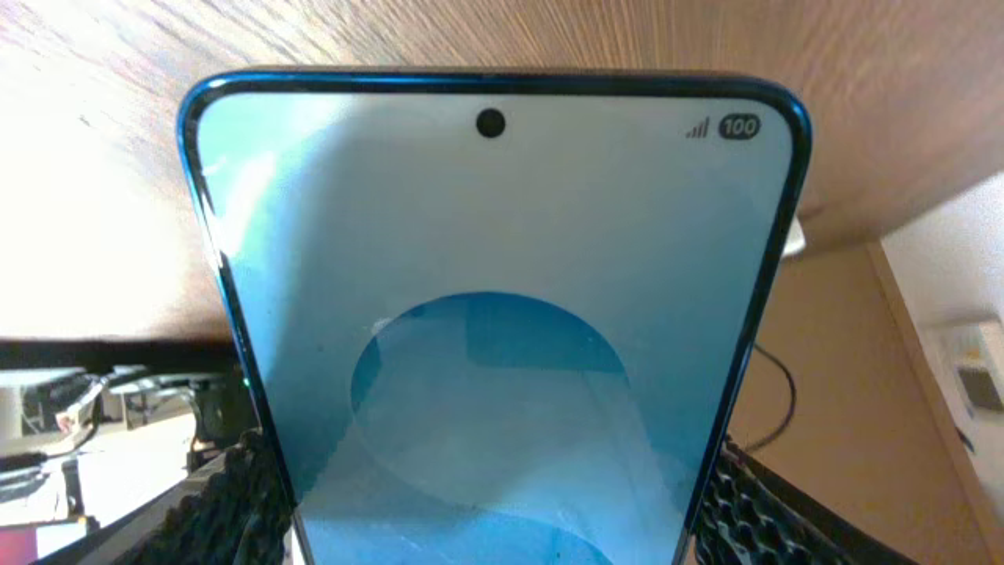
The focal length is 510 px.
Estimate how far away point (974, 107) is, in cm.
29.5
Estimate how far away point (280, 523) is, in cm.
8.7
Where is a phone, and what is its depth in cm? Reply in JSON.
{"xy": [496, 236], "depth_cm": 6.6}
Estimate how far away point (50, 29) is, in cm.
11.3
